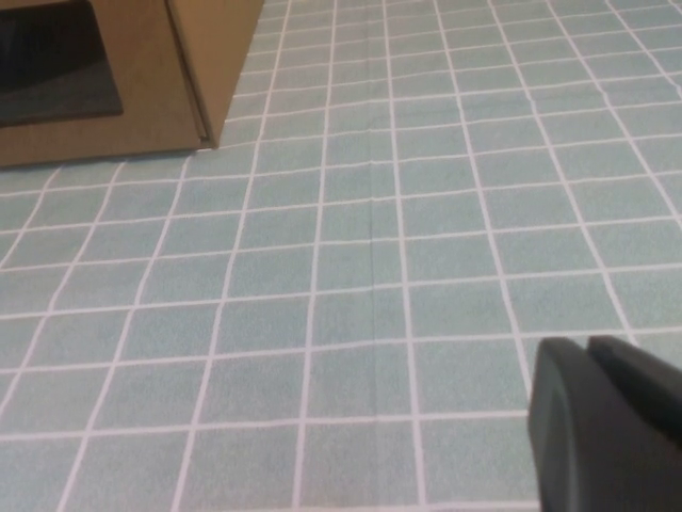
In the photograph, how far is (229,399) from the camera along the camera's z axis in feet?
0.917

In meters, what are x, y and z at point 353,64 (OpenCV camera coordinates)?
(0.017, -0.159, 0.516)

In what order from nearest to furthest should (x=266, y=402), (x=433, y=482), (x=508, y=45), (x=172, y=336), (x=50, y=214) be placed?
(x=433, y=482)
(x=266, y=402)
(x=172, y=336)
(x=50, y=214)
(x=508, y=45)

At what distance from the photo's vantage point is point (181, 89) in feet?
1.333

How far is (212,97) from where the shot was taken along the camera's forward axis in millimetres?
437

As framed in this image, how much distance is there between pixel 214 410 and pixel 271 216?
0.136 meters

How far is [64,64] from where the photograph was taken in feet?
1.312

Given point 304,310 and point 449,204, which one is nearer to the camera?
point 304,310

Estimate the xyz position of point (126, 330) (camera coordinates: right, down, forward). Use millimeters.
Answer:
(-102, 33, 321)

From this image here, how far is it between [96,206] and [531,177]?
26.6 centimetres

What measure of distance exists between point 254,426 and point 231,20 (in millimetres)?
353

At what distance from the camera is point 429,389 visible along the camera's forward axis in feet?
0.886

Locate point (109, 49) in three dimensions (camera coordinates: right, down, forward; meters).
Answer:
(-0.134, -0.129, 0.390)

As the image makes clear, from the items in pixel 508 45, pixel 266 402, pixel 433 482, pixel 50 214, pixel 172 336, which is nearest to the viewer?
pixel 433 482

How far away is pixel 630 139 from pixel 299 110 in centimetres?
22.0

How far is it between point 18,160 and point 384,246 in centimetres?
27.7

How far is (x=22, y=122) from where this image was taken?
431 millimetres

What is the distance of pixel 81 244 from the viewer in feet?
1.245

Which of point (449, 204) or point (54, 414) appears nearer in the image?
point (54, 414)

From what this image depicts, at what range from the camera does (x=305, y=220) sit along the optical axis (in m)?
0.370

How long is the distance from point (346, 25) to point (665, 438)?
55.4 cm

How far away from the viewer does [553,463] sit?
0.068m

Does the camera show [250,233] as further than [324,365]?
Yes
